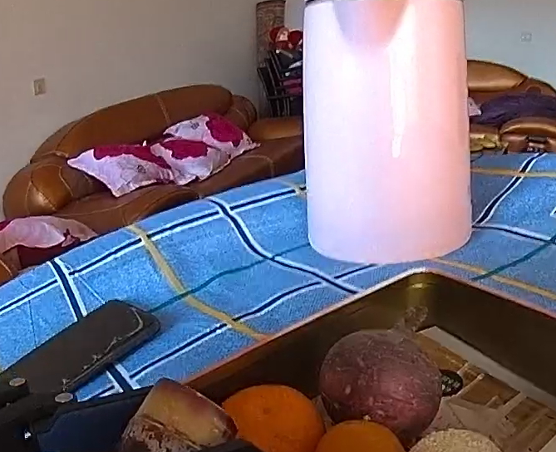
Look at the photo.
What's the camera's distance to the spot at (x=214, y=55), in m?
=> Roughly 3.955 m.
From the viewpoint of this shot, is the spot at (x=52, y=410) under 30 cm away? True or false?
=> true
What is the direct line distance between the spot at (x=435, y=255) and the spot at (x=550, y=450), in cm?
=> About 21.7 cm.
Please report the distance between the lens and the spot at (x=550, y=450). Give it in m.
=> 0.169 m, roughly.
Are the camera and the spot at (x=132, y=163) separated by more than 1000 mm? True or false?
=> true
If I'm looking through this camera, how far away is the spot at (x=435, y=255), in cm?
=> About 37.6 cm.
